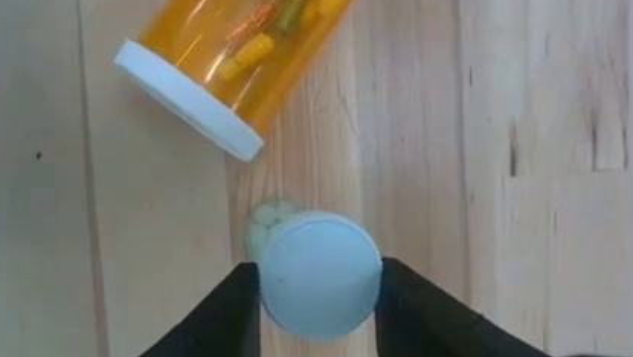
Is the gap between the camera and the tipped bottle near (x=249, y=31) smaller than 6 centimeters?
no
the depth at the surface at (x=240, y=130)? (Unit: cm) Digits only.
12.0
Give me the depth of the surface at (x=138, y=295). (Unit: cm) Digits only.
15.5
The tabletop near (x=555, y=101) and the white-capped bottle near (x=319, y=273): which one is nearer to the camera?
white-capped bottle
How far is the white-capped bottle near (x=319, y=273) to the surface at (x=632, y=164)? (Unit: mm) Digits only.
129
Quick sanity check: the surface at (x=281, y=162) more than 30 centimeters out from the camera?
no
